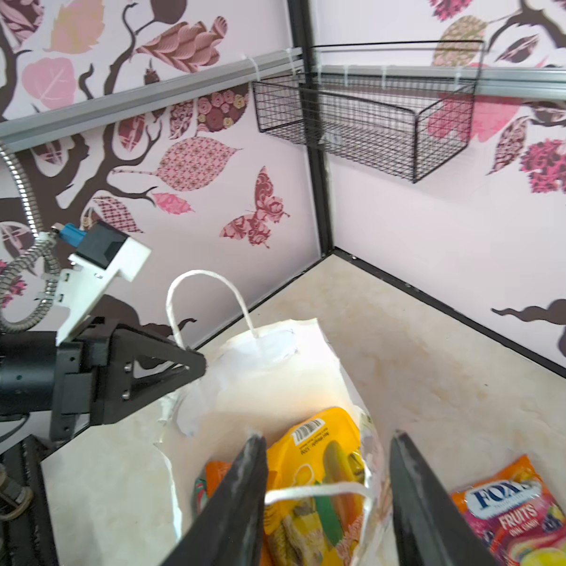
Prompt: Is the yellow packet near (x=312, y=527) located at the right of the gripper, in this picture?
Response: No.

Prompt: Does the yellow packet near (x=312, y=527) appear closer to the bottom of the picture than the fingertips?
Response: Yes.

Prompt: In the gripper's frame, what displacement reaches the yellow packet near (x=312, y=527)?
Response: Left: 18 millimeters, down: 285 millimeters and forward: 124 millimeters.

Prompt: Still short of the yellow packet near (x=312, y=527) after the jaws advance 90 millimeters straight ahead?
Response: Yes.

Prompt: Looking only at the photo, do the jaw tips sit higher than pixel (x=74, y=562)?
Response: Yes.

